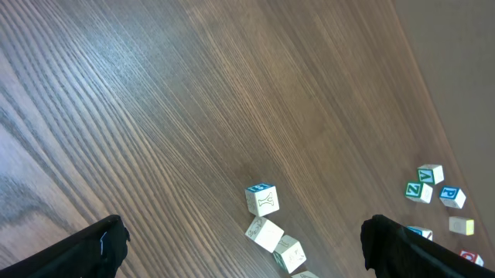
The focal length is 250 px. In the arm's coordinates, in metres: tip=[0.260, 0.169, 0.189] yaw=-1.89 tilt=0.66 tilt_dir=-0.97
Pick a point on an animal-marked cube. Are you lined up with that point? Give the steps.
Animal-marked cube: at (261, 198)
Where the gripper would land, going straight down: (168, 178)
Gap right in the image ≈ 0.104 m
Gap up in the image ≈ -0.024 m
Image right, in the arm's axes = (cos(yaw), sin(yaw)) = (cos(-1.89), sin(-1.89)) = (-0.314, -0.949)
Image up, in the arm's axes = (-sin(yaw), cos(yaw)) = (0.949, -0.314)
Move = gap right × image right + gap up × image up = 0.104 × (-0.314, -0.949) + (-0.024) × (0.949, -0.314) = (-0.055, -0.091) m
Goal = tip + move = (0.260, 0.169) + (-0.055, -0.091) = (0.205, 0.078) m
Length of the move = √((-0.055)² + (-0.091)²) = 0.106 m
Lined up (within 0.02 m)? 0.106 ≥ 0.02, so no
